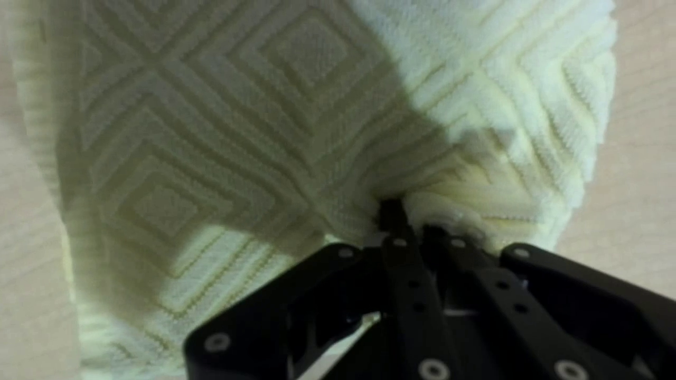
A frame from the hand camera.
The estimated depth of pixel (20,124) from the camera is 6.4 in.
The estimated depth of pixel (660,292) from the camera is 8.1 in.
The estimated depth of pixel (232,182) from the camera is 6.3 in.
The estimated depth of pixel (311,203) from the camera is 6.4 in.
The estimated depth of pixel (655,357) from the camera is 3.5 in.
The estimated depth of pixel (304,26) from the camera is 5.9 in.
